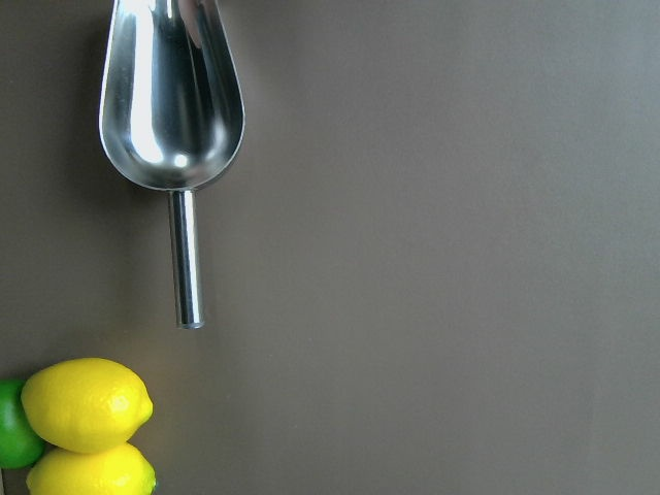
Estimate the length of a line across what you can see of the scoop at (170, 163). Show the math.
Physical span ≈ 7.7 cm
Edges: (112, 163), (229, 163)
Span in the image = 229 - 112 = 117 px
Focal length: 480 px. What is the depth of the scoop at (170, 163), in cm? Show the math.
Distance = focal length · physical span / span in the image = 480 · 7.7 / 117 = 31.6 cm
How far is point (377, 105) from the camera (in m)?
0.366
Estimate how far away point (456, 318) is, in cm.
39.3
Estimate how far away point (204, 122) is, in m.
0.347
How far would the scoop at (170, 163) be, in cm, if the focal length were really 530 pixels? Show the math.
Distance = focal length · physical span / span in the image = 530 · 7.7 / 117 = 34.9 cm
